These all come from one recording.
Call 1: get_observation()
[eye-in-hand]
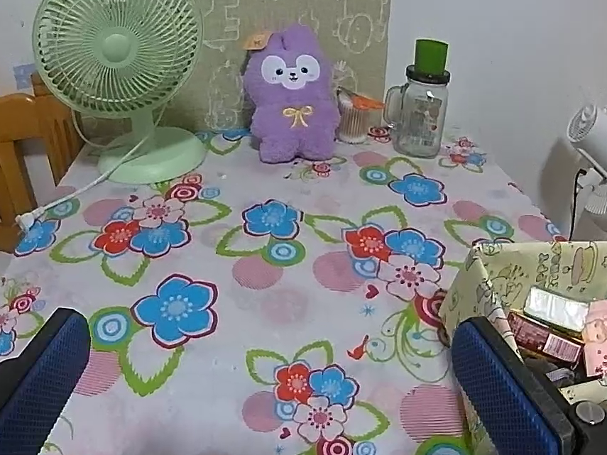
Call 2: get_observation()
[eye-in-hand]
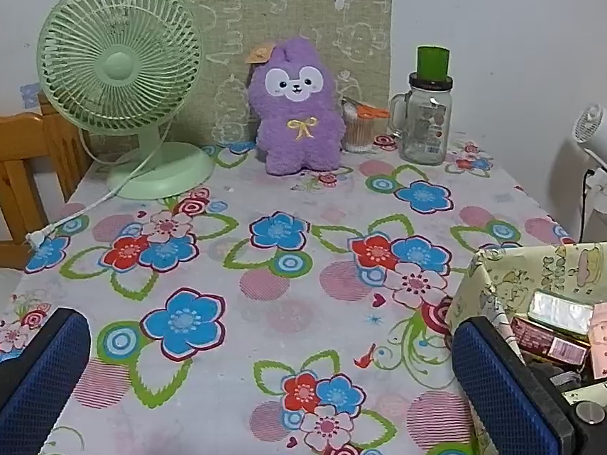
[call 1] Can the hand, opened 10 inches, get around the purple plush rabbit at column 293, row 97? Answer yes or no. Yes
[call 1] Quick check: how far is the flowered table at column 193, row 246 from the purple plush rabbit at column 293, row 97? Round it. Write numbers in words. Eleven inches
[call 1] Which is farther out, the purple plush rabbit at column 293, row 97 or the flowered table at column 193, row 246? The purple plush rabbit
